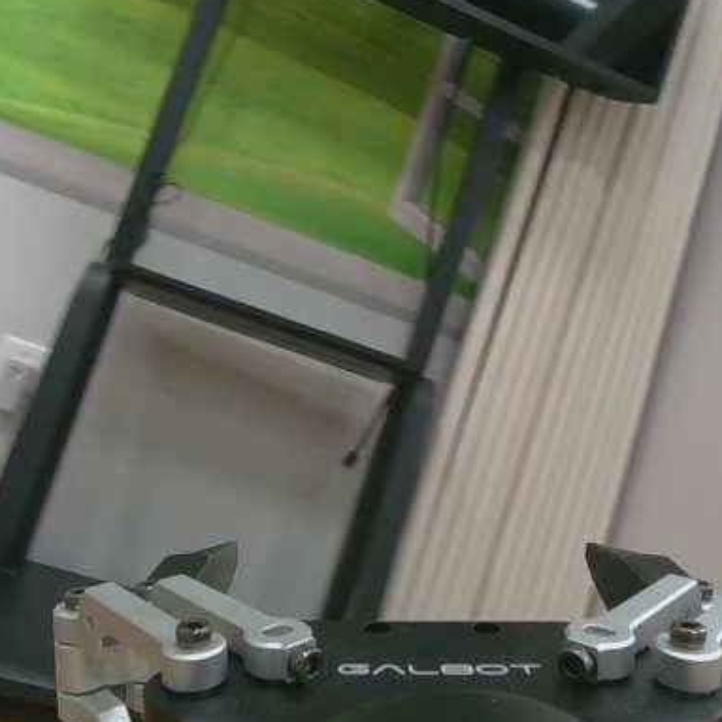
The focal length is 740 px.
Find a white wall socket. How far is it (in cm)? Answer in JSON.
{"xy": [16, 368], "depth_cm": 122.5}
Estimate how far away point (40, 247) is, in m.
1.256
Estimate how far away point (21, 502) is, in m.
0.995
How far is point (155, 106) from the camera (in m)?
1.295
